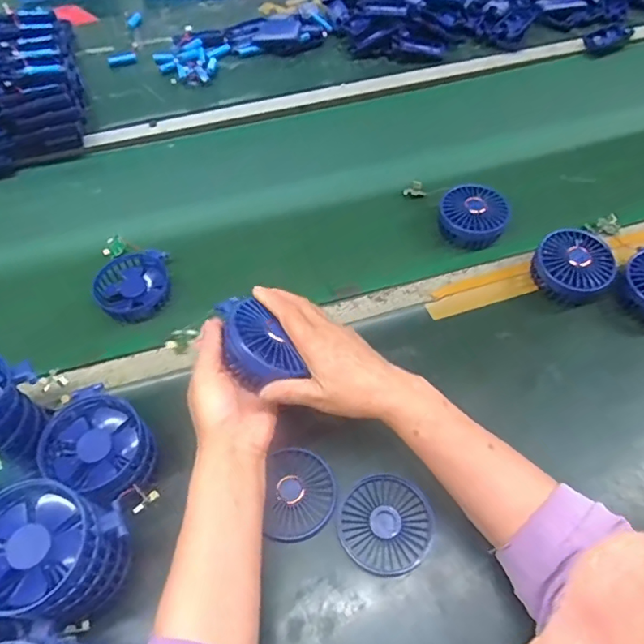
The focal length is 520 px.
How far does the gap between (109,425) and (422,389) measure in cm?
29.0

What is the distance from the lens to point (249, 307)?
46.3 cm

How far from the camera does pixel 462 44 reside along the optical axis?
93.7 cm

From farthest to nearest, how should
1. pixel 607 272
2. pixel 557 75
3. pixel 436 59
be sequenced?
pixel 557 75
pixel 436 59
pixel 607 272

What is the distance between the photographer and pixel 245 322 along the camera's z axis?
450mm

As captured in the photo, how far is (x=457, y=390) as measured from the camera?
23.53 inches

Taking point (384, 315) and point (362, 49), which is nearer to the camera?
point (384, 315)

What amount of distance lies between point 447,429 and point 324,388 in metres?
0.11

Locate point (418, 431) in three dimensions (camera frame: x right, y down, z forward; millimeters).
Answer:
(80, 92, 436)

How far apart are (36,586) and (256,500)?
164mm

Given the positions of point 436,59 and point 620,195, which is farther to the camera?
point 620,195

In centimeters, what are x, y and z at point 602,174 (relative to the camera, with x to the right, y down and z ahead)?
(55.1, -28.9, 102.3)

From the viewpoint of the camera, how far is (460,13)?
95.0 cm

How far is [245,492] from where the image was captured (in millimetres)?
408

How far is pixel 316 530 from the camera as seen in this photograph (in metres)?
0.49

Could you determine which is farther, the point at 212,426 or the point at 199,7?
the point at 199,7

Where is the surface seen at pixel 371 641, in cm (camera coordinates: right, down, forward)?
(4.2, 27.5, 44.9)

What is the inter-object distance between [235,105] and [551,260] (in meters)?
0.59

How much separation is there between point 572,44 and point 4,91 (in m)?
0.91

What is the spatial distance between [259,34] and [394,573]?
2.975 feet

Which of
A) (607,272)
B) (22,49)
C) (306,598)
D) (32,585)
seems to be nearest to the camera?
(32,585)

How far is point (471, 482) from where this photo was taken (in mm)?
428

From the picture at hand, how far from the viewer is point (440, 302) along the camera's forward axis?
617mm
